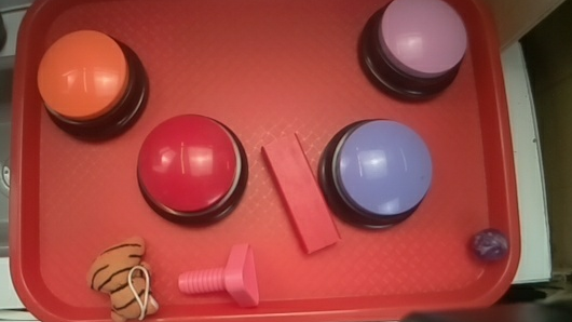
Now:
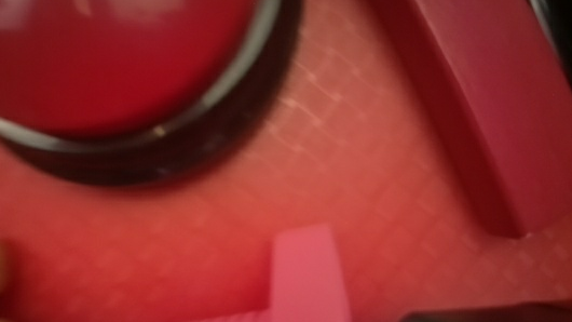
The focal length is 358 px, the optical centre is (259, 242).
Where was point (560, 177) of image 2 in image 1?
[320, 235]
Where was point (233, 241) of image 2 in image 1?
[219, 247]
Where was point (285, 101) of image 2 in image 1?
[241, 204]
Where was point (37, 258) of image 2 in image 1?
[152, 246]
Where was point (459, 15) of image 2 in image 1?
[292, 186]
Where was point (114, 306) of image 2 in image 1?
[177, 264]
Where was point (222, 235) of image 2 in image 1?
[216, 244]
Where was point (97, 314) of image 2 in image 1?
[171, 267]
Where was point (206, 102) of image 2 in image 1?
[216, 206]
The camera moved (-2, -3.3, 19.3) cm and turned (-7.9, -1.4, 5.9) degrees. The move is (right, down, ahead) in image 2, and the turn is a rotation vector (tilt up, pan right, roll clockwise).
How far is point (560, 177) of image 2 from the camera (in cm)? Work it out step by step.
Same point in image 1: (320, 235)
Lens distortion: too large to triangulate
Depth ≈ 7.8 cm
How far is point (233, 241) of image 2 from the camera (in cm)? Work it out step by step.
Same point in image 1: (219, 247)
Lens distortion: small
Corrected for the turn = (219, 247) rotated by (7.9, 1.4, -5.9) degrees = (226, 201)
Parallax in y = 201 − 241 = -40 px
Pixels from centre = 201 − 242 = -41 px
Depth = (focal length × move down − pixels from centre × move ahead) ÷ parallax = (358 × (-3.3) − (-41) × 19.3) ÷ (-40) = (-1181.4 − (-791.3)) ÷ (-40) = -390.1 ÷ (-40) = 9.8 cm
